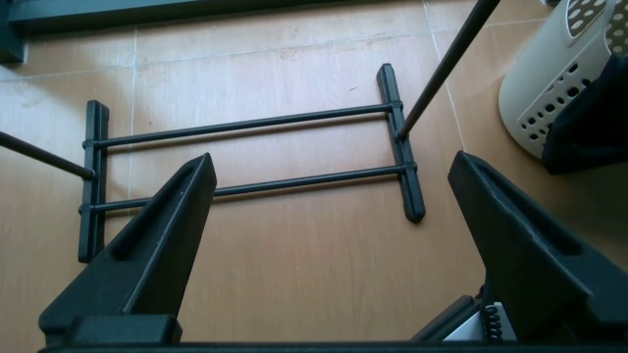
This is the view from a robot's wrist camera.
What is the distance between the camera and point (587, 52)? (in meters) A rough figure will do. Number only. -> 0.51
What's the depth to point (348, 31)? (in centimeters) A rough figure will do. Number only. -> 93
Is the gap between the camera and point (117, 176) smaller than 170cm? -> Yep.
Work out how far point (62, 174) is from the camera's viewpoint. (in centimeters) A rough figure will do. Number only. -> 84
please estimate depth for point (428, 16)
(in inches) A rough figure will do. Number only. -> 37
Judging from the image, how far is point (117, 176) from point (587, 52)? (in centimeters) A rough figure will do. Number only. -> 100
